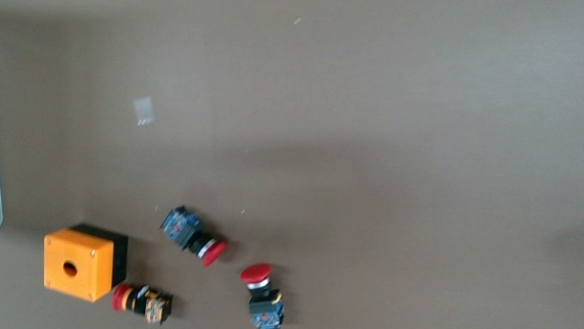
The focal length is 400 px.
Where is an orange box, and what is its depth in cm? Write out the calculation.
Location: (78, 257)
Edge pixels: (44, 264), (113, 266)
Apparent size = √((113 − 44)² + (266 − 264)²) = 69 px
Actual size ≈ 8.6 cm
Depth = focal length × actual size ÷ apparent size = 400 × 8.6 ÷ 69 = 49.9 cm
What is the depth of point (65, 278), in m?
0.507
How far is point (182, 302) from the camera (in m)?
0.547
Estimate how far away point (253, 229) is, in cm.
49.4
